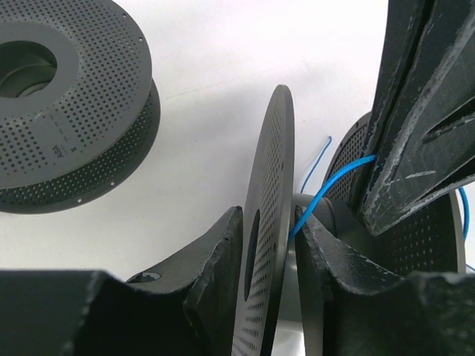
Tell me the sideways distance I'd have to cover to line up with the thin flange seen at 79,187.
=> left by 6.6 in
How far apart are the fingertips and the large spool seen at 51,105?
=> 8.1 in
How far in front of the end effector tip, along its axis, is the thin flange seen at 79,187?
=> 3.6 in
